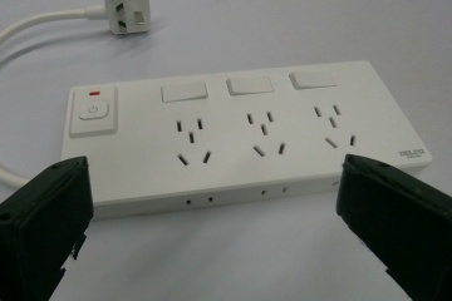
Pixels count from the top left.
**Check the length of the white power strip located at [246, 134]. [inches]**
Approx. 8.4 inches.

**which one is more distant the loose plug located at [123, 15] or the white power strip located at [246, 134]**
The loose plug.

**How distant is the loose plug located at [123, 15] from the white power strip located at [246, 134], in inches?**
Approx. 6.0 inches.

